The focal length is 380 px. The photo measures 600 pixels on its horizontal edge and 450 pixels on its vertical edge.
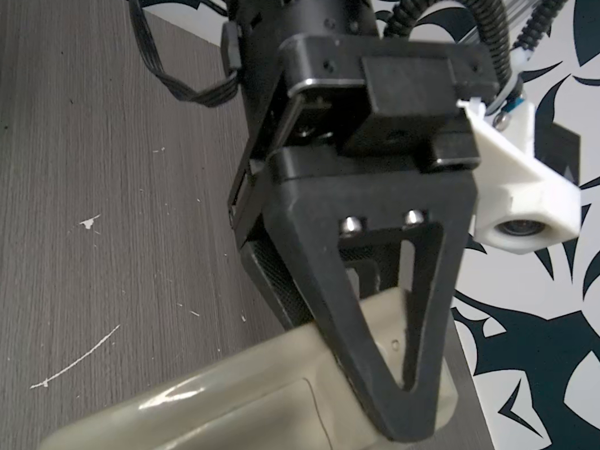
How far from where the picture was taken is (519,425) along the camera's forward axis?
1.990 ft

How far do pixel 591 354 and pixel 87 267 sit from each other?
0.68 meters

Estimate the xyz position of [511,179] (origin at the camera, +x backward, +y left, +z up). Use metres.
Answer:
(-0.161, -0.084, 0.016)

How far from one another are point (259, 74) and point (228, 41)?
0.02 metres

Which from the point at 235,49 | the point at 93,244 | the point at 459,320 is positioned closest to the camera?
the point at 235,49

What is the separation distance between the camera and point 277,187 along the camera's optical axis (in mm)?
108

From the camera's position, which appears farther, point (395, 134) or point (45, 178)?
point (45, 178)

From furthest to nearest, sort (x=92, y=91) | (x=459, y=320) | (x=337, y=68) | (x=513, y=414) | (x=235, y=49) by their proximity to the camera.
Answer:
(x=459, y=320) > (x=513, y=414) > (x=92, y=91) > (x=235, y=49) > (x=337, y=68)

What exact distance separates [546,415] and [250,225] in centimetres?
66.2

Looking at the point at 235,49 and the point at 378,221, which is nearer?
the point at 378,221

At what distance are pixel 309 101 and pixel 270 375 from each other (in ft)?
0.24

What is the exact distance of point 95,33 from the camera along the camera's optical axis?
1.523ft

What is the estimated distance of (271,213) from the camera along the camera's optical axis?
0.367 ft

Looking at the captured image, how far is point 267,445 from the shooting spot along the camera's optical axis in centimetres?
10.1

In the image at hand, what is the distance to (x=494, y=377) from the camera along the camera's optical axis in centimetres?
64.9

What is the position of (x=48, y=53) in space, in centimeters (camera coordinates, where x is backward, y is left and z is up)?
(-41.1, 26.8, 16.8)

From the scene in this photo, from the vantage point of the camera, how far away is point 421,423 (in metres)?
0.11

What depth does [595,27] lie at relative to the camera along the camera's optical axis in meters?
0.65

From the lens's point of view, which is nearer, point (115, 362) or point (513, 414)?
point (115, 362)

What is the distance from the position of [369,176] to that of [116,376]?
0.942 feet

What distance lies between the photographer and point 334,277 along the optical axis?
10.9cm

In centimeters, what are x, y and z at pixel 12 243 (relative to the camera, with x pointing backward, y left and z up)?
(-30.0, 23.9, -1.4)
